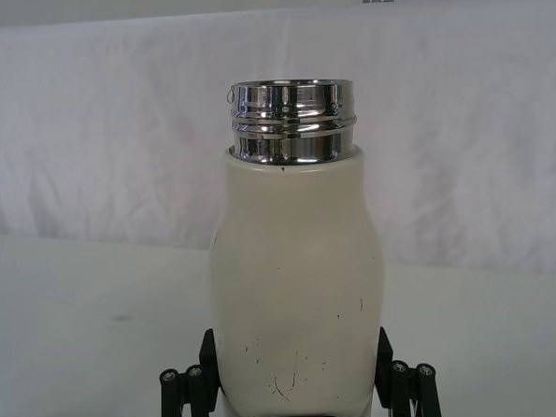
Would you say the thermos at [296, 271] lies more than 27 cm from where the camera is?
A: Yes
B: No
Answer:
B
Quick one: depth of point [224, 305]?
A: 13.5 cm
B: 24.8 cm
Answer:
A
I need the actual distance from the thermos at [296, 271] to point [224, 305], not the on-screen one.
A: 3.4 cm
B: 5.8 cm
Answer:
A
